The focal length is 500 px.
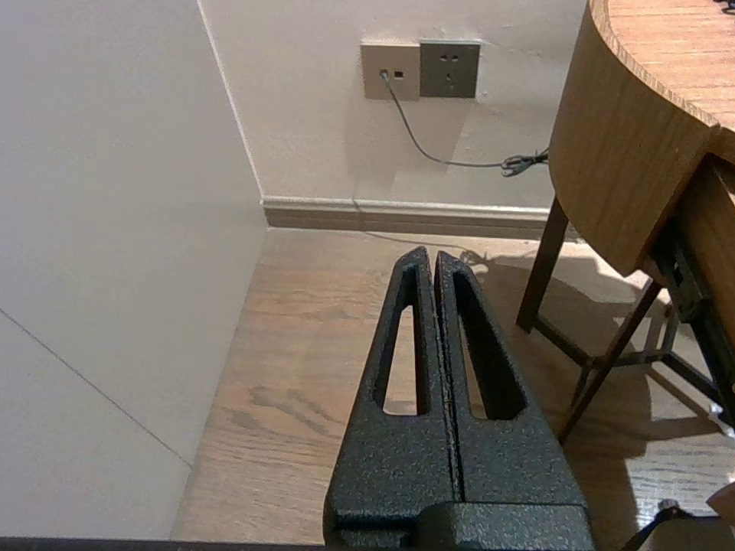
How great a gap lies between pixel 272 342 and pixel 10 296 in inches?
18.79

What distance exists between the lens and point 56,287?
19.09 inches

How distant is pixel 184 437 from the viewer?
0.744 m

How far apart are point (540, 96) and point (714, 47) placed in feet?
1.331

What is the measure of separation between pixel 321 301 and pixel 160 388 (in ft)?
1.087

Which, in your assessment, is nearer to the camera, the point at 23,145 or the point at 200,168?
the point at 23,145

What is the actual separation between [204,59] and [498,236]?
0.593m

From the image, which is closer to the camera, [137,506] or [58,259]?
[58,259]

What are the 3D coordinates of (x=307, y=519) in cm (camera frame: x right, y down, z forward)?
(-8.5, 34.6, 70.1)

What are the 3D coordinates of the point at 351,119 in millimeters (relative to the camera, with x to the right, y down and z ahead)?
(-24, -253, 807)

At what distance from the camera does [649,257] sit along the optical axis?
0.374 m

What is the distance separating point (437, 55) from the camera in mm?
689

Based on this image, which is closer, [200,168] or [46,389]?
[46,389]

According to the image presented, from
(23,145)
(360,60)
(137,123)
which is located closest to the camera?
(23,145)

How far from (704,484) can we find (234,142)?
2.939ft

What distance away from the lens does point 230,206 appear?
0.843 m

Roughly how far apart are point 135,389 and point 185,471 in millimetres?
201

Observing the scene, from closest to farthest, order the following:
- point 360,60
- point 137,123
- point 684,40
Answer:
point 684,40 → point 137,123 → point 360,60

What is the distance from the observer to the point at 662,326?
82.7cm

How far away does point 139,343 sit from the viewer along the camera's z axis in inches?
24.45

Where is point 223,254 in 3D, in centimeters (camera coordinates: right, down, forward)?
(-23.7, -3.5, 83.0)

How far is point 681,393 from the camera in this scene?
2.520 ft

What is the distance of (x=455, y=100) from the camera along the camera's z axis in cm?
74.9
